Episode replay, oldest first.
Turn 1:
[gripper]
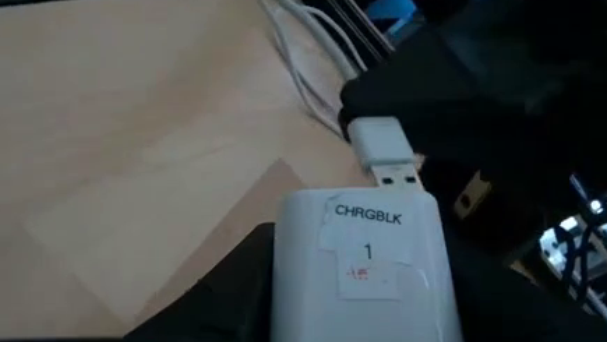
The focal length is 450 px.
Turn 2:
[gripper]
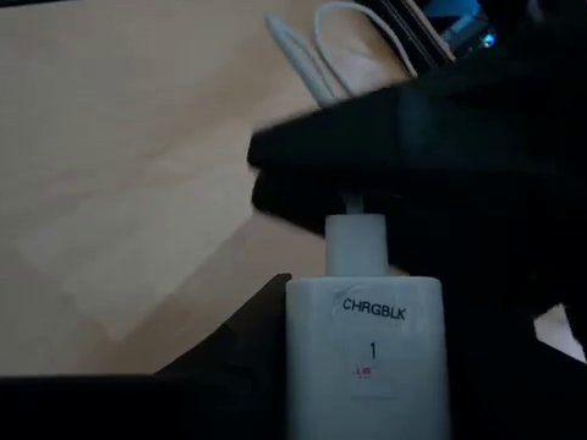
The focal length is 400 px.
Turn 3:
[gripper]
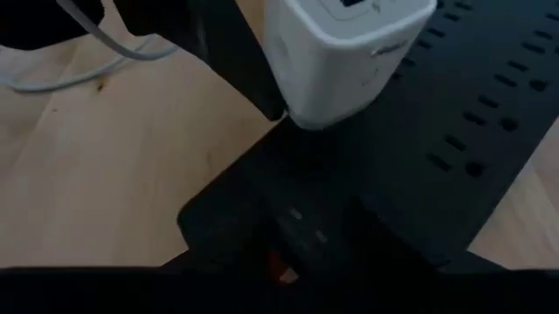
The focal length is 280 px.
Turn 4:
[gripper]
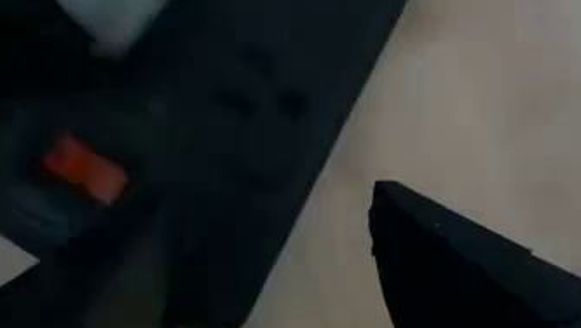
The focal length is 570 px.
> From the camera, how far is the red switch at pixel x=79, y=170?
Around 13.0 centimeters.
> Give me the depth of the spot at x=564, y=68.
Around 17.8 centimeters.
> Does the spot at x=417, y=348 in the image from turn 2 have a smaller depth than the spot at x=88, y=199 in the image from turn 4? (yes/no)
Yes.
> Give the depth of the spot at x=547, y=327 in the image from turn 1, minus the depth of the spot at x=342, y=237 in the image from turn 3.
-3.9 centimeters.
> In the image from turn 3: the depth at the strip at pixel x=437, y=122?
Around 12.3 centimeters.
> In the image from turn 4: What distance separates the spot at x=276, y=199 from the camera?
Around 14.1 centimeters.
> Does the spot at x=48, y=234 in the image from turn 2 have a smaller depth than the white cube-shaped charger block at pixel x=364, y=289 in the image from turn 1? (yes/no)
No.
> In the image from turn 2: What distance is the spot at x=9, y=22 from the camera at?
Around 13.7 centimeters.
